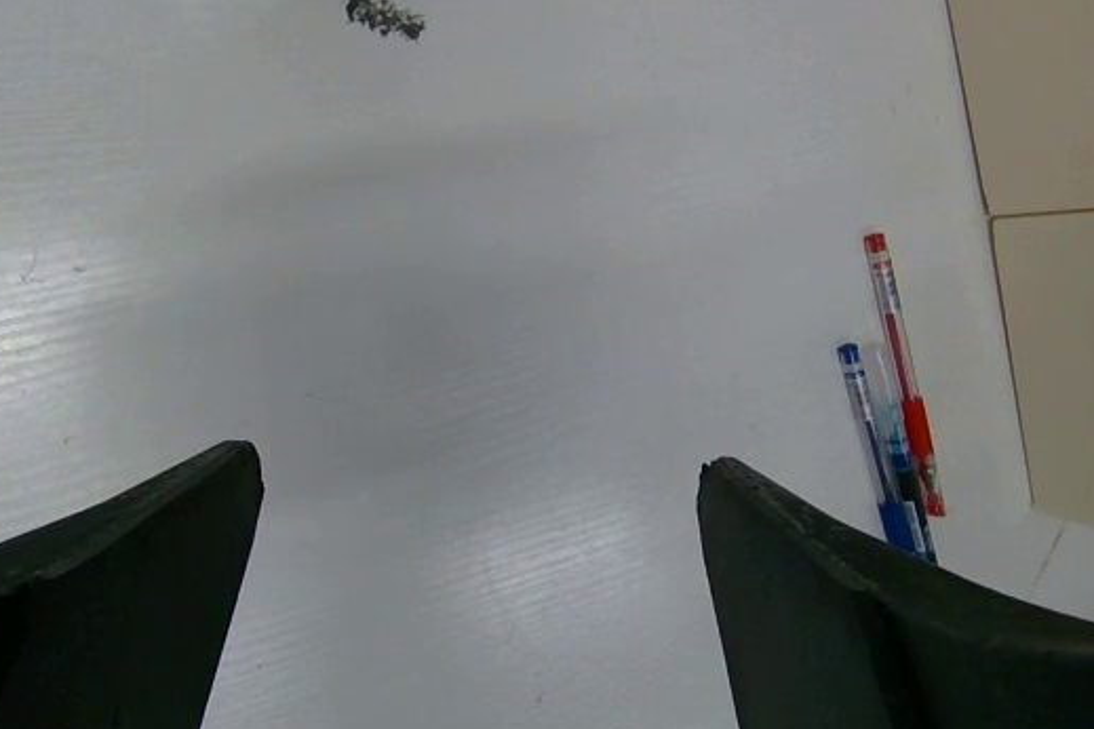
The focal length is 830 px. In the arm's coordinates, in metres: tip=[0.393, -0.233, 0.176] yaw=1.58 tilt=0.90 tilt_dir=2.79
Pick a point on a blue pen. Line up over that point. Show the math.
Blue pen: pixel (894, 515)
Spot straight below the gripper: (313, 398)
Offset right in the picture ≈ 0.280 m
Offset up in the picture ≈ -0.066 m
Picture right, in the arm's axes = (cos(yaw), sin(yaw)) = (cos(1.58), sin(1.58)) = (-0.009, 1.000)
Picture up, in the arm's axes = (-sin(yaw), cos(yaw)) = (-1.000, -0.009)
Move = offset right × picture right + offset up × picture up = 0.280 × (-0.009, 1.000) + (-0.066) × (-1.000, -0.009) = (0.063, 0.281) m
New position = tip + move = (0.393, -0.233) + (0.063, 0.281) = (0.456, 0.048) m
Distance to move = √(0.063² + 0.281²) = 0.288 m
Already lined up (within 0.02 m)? 0.288 ≥ 0.02, so no
